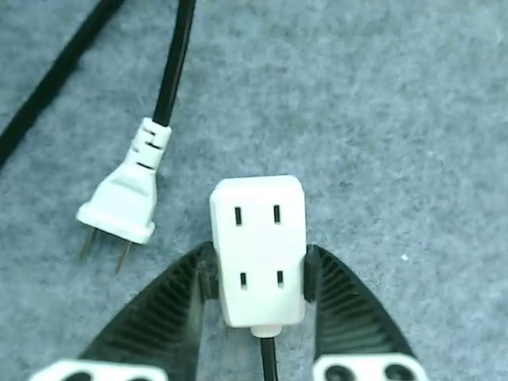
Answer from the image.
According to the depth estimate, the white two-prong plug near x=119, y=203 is 11.3 centimetres from the camera.
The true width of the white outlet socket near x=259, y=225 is 2.8 centimetres.
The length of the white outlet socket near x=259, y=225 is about 4.9 centimetres.
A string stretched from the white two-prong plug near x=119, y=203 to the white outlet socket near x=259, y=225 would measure 4.5 centimetres.
